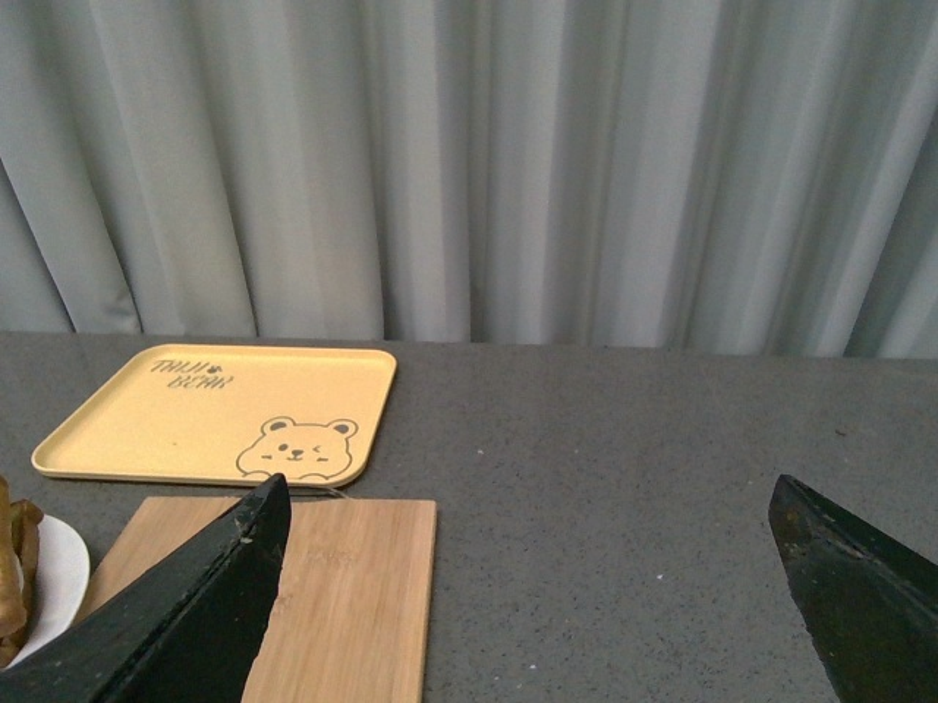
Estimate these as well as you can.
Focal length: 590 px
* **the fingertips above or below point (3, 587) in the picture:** above
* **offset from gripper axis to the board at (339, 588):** 98 millimetres left and 264 millimetres down
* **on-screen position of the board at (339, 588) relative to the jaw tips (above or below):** below
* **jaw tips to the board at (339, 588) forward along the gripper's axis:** 189 millimetres
